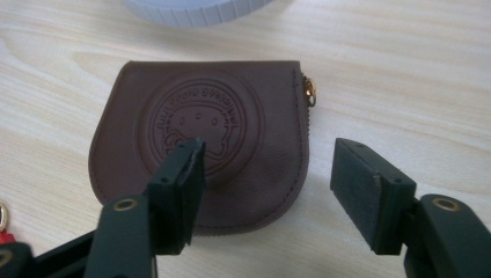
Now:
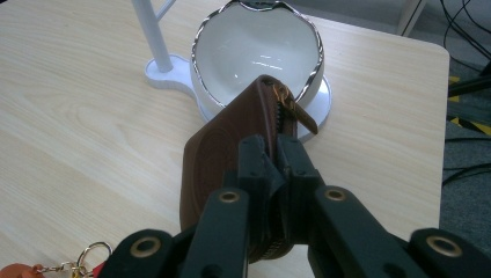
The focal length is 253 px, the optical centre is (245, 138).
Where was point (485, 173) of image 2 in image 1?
out of view
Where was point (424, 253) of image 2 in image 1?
on the gripper
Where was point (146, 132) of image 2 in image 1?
[36, 32]
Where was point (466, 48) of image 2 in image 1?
out of view
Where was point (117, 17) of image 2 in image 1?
out of view
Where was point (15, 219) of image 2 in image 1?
out of view
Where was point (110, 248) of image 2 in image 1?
[1, 207]
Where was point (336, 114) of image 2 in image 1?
out of view
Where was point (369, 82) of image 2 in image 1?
out of view
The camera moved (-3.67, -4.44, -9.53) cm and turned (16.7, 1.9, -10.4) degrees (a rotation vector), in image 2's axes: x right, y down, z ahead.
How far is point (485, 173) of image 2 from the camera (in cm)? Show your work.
Same point in image 1: out of view, so can't triangulate
Depth ≈ 96.3 cm
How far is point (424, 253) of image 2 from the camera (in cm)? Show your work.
Same point in image 1: it moves with the camera, so can't triangulate
Depth ≈ 5.4 cm
